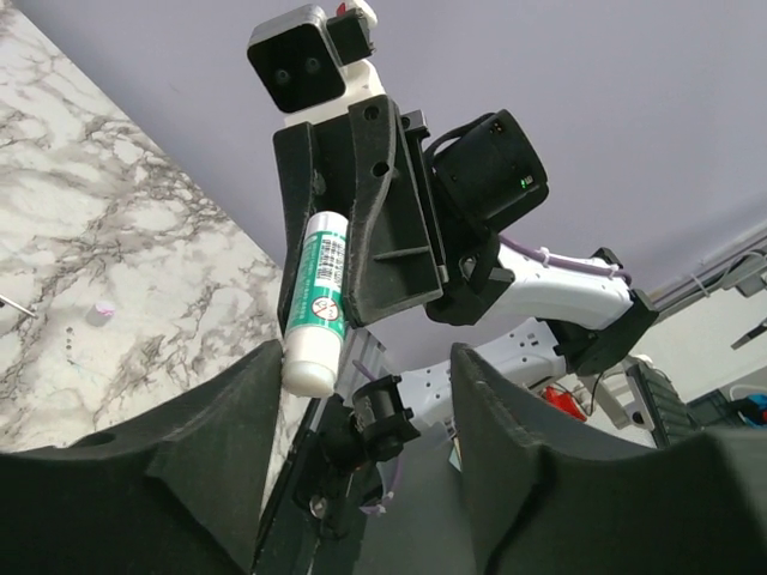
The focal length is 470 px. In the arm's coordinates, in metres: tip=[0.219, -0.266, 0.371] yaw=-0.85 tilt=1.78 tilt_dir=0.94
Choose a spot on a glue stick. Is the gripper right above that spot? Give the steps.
Glue stick: pixel (315, 330)
Going straight down, the gripper lands at: (345, 369)
Error right in the picture ≈ -0.016 m
Error up in the picture ≈ 0.003 m
Picture right, in the arm's axes = (cos(yaw), sin(yaw)) = (cos(-0.85), sin(-0.85)) = (0.660, -0.751)
Picture up, in the arm's axes = (-sin(yaw), cos(yaw)) = (0.751, 0.660)
Move = error right × picture right + error up × picture up = -0.016 × (0.660, -0.751) + 0.003 × (0.751, 0.660) = (-0.008, 0.014) m
Target = tip + move = (0.219, -0.266) + (-0.008, 0.014) = (0.211, -0.252) m
Length of the move = √((-0.008)² + 0.014²) = 0.016 m
Lined up (within 0.02 m)? 0.016 < 0.02, so yes
